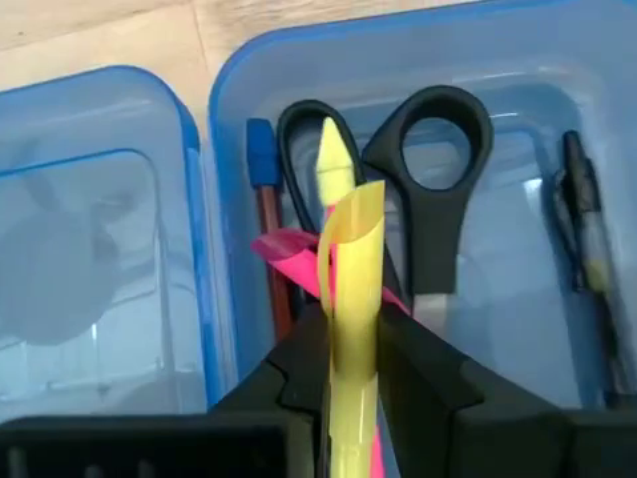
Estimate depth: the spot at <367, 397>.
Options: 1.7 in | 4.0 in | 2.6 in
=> 4.0 in
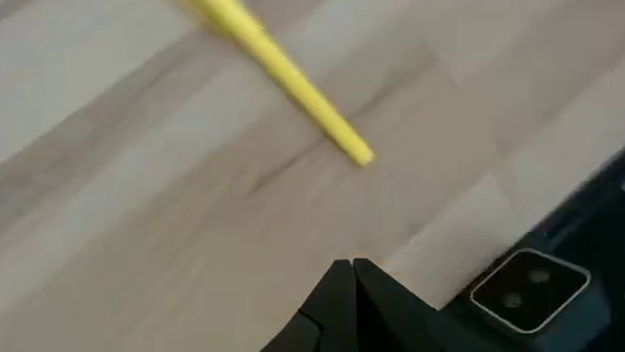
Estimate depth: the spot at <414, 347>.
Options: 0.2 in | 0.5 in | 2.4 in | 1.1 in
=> 2.4 in
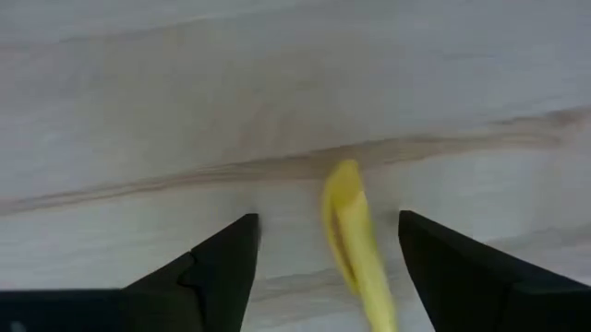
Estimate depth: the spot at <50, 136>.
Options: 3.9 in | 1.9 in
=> 3.9 in
